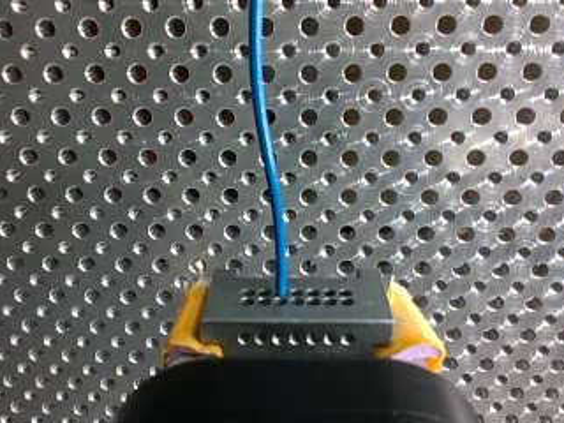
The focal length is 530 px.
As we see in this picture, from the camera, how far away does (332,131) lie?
0.839 ft

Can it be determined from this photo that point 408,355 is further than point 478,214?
No

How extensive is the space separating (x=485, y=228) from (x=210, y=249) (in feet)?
0.469

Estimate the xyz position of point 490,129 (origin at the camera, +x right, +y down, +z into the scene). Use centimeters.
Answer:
(9.8, -3.9, 25.0)

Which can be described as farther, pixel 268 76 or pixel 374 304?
pixel 268 76

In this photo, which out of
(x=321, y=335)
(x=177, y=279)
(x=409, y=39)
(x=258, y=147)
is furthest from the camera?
(x=177, y=279)

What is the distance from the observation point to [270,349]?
4.38 inches

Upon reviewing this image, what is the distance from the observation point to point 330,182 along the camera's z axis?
26.6 cm

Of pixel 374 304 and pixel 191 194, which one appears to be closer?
pixel 374 304

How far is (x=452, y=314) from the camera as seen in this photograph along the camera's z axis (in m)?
0.287

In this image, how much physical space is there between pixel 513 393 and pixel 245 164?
20.7cm

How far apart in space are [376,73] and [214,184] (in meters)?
0.095

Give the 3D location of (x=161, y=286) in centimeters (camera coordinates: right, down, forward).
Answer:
(-6.7, 4.1, 29.2)

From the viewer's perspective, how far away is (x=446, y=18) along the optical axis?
237mm

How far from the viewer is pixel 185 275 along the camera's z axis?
290 mm

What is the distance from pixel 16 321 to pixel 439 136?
0.254 m

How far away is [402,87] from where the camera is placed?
0.246m

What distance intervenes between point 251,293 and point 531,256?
0.206 meters

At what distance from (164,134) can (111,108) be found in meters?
0.027

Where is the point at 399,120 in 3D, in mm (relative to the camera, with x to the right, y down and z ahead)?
(56, -43, 254)

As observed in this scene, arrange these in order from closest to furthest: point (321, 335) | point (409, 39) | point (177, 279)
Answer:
point (321, 335) < point (409, 39) < point (177, 279)

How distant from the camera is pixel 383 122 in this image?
0.252 m

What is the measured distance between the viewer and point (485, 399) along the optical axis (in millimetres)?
307
